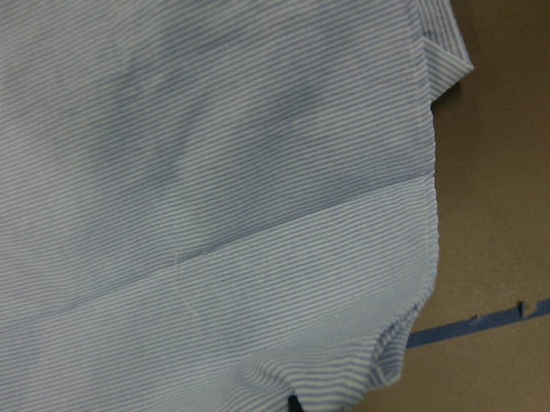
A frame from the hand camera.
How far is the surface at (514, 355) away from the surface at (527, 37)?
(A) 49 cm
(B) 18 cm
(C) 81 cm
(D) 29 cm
(B) 18 cm

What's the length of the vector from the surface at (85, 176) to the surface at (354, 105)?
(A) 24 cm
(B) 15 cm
(B) 15 cm

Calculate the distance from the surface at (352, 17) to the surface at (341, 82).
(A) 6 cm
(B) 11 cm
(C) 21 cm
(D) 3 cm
(D) 3 cm

